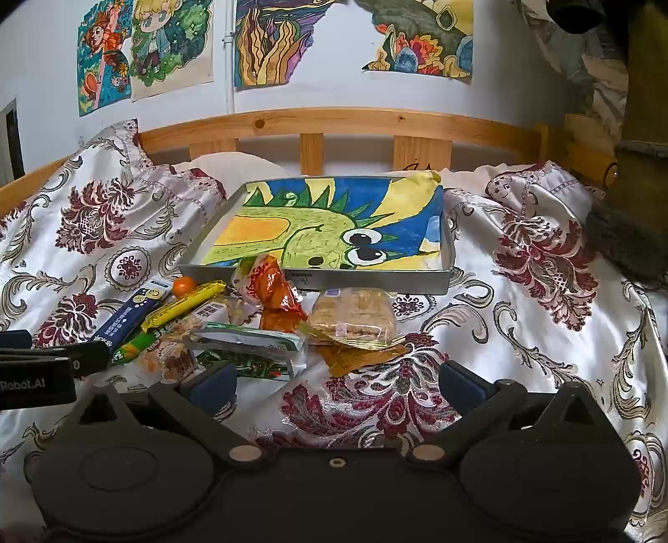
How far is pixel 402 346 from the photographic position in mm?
238

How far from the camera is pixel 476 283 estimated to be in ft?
1.085

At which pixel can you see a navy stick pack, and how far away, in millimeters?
(125, 319), 299 millimeters

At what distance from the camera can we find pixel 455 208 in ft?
1.433

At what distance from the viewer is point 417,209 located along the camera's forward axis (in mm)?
473

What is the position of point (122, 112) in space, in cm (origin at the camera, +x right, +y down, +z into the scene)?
(-58.9, -48.0, 60.0)

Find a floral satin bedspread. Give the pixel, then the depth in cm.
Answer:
(542, 292), 30.2 cm

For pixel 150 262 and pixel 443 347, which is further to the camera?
pixel 150 262

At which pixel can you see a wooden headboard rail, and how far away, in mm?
(334, 121), 550 mm

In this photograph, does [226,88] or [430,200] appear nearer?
[430,200]

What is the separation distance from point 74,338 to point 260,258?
0.245 metres

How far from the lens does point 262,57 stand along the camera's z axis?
53.5 cm

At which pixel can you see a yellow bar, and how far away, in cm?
(183, 307), 31.3 cm

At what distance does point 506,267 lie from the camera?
13.69 inches

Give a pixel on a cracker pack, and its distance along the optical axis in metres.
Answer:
[355,319], 0.258 metres

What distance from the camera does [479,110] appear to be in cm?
55.2

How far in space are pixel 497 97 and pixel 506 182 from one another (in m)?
0.302

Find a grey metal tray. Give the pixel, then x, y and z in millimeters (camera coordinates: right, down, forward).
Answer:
[446, 233], at (141, -70, 380)

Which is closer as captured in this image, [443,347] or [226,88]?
[443,347]

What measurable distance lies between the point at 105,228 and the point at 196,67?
0.435 metres

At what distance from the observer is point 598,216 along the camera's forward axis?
24.3cm

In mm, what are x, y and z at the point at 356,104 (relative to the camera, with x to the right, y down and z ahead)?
(41, -393, 584)

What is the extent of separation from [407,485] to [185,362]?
25.6cm
